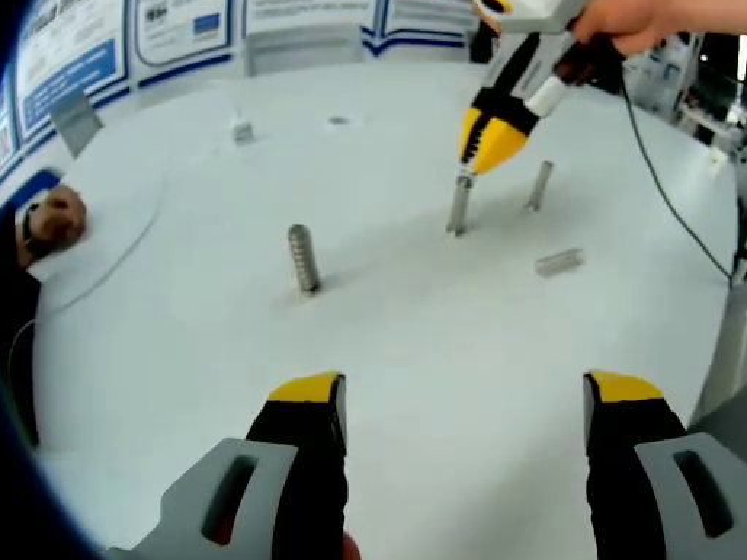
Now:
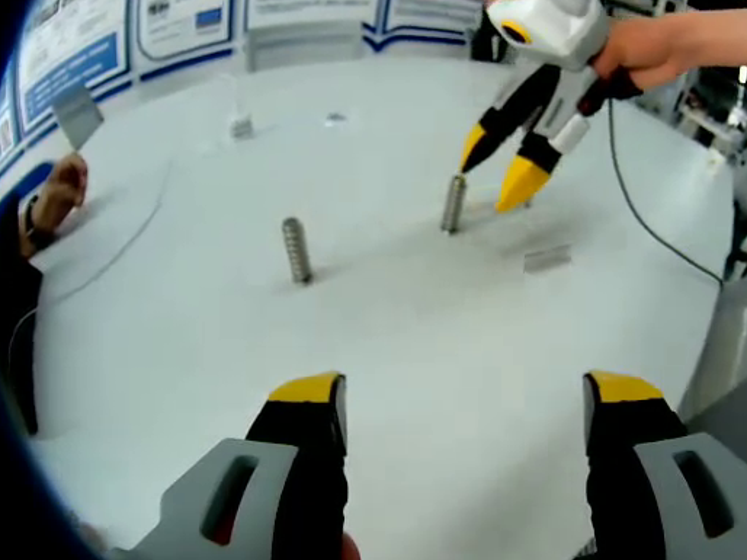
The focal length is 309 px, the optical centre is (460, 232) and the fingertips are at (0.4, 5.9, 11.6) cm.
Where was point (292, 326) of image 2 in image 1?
[299, 337]
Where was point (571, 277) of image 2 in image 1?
[579, 278]
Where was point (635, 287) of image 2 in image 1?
[644, 287]
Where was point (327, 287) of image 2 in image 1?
[334, 295]
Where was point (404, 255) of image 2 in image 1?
[411, 259]
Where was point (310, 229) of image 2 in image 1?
[316, 236]
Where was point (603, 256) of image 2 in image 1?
[611, 257]
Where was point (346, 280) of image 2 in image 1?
[353, 287]
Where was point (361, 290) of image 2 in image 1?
[369, 297]
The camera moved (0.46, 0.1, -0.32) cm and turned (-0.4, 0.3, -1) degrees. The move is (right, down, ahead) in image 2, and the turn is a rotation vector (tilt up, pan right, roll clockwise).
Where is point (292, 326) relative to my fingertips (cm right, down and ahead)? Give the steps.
Match in image 1: (299, 337)
Lens distortion: too large to triangulate
Depth ≈ 18.6 cm
Right of the camera ≈ -11.7 cm
Down from the camera ≈ 6.5 cm
Offset = (right, down, depth) − fingertips = (-11.7, 6.5, 18.6) − (0.4, 5.9, 11.6) = (-12.1, 0.6, 7.0) cm
Would closing now pinch that exact spot? no
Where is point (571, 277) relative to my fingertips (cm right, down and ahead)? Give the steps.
Match in image 1: (579, 278)
Lens distortion: small
With the camera's turn undone = (579, 278) rotated by (0.4, -0.3, 1) degrees = (576, 278)
Parallax in x = 576 − 571 = 5 px, too small to triangulate
Depth ≈ 27.7 cm
Right of the camera ≈ 10.5 cm
Down from the camera ≈ 4.2 cm
Offset = (right, down, depth) − fingertips = (10.5, 4.2, 27.7) − (0.4, 5.9, 11.6) = (10.1, -1.7, 16.1) cm
Would closing now pinch that exact spot? no
